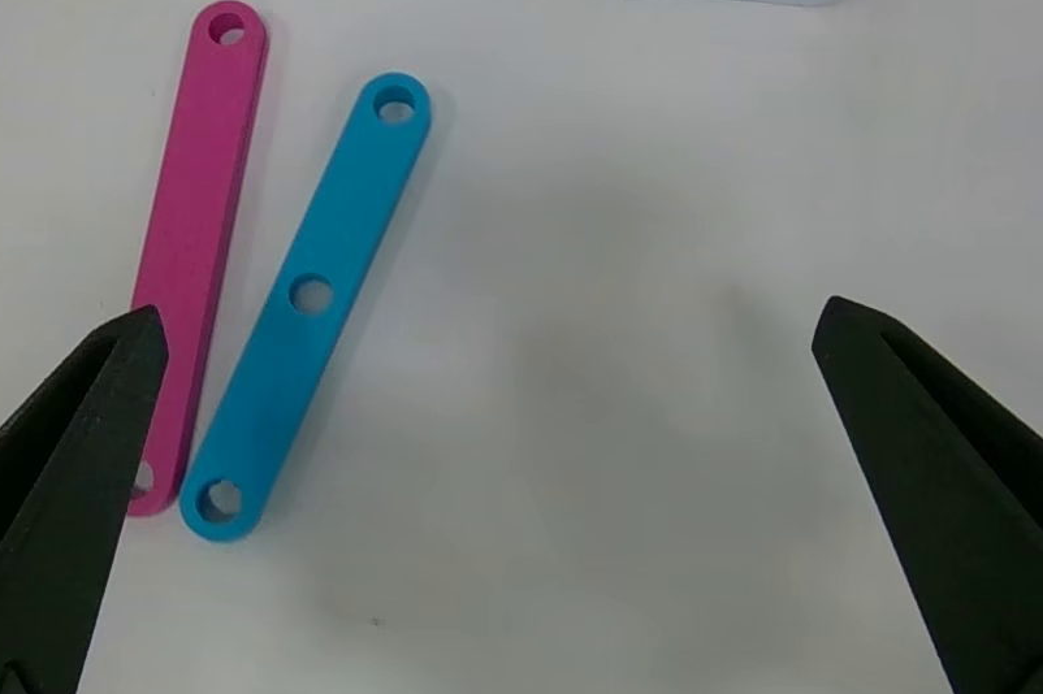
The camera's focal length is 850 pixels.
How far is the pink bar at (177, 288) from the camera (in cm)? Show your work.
True size: about 12.9 cm
Edges: (133, 515), (233, 2)
Apparent size = sqrt((233 - 133)^2 + (515 - 2)^2) = 523 px
Depth = focal length * true size / apparent size = 850 * 12.9 / 523 = 21.0 cm
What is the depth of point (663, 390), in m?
0.19
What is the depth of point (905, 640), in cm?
17.9
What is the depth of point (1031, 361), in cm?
19.2
